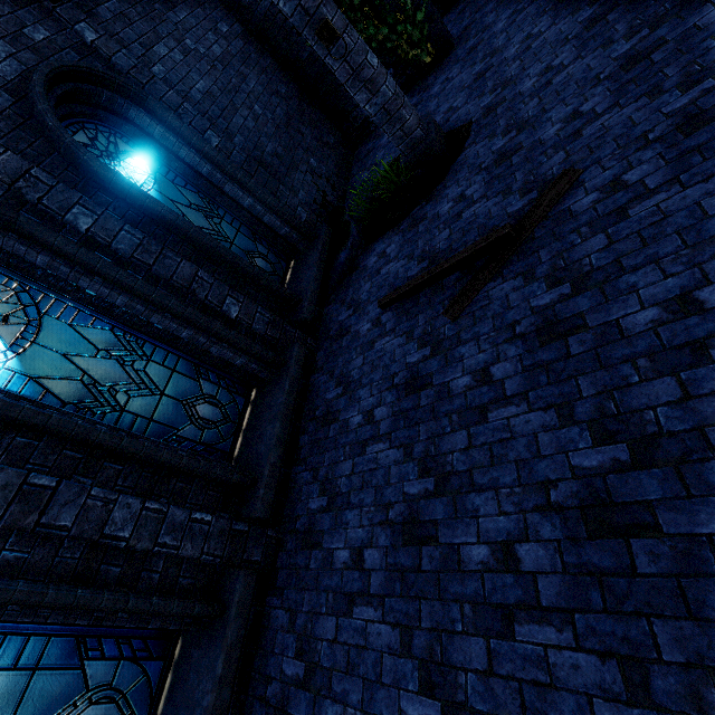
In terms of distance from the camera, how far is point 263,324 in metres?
5.47

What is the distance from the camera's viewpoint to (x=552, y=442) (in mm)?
2652

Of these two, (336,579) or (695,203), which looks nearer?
(695,203)

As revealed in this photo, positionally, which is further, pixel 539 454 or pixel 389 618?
pixel 389 618

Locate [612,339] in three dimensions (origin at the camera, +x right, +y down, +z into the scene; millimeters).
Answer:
(1918, -138, 2686)

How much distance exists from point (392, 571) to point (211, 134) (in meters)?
7.08

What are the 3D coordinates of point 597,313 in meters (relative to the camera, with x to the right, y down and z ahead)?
(1.92, -0.35, 2.86)

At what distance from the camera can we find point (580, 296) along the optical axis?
120 inches

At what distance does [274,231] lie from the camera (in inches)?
272

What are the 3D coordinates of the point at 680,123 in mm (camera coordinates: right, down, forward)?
(2813, -2036, 3109)

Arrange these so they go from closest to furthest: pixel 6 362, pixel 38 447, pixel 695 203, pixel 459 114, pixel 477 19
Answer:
pixel 695 203 < pixel 38 447 < pixel 6 362 < pixel 459 114 < pixel 477 19

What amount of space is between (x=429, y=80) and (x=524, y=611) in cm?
1017

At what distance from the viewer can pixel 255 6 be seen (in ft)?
26.8

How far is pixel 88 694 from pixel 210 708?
43.4 inches

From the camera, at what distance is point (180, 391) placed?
15.4ft

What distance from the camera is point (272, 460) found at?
4.39 m

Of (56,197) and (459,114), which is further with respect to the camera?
(459,114)

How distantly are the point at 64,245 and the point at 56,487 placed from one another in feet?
7.99

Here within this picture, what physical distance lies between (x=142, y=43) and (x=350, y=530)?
811 cm

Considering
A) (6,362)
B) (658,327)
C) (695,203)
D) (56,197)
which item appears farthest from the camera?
(56,197)

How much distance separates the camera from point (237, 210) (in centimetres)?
648

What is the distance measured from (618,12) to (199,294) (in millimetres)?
6418

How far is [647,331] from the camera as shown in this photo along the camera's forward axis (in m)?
2.54
